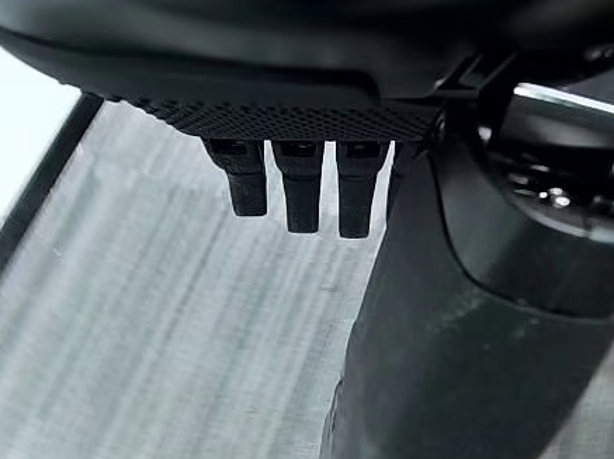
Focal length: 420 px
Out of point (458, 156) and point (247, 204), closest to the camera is point (458, 156).
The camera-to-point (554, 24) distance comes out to two inches.
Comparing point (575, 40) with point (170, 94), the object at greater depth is point (170, 94).
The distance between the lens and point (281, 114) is three inches.
